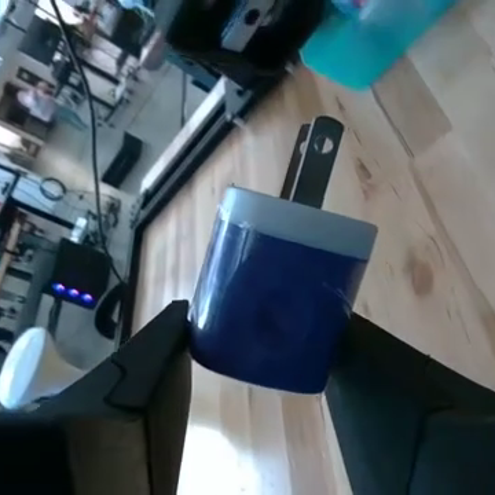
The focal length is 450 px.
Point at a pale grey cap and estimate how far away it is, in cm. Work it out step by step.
Location: (299, 222)
Edges: (222, 203), (373, 243)
Apparent span = √((373 - 222)² + (243 - 203)²) = 156 px
True span ≈ 2.8 cm
Depth = focal length × true span / apparent span = 450 × 2.8 / 156 = 8.1 cm
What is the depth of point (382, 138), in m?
0.40
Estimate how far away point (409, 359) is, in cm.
7.5
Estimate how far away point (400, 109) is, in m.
0.40
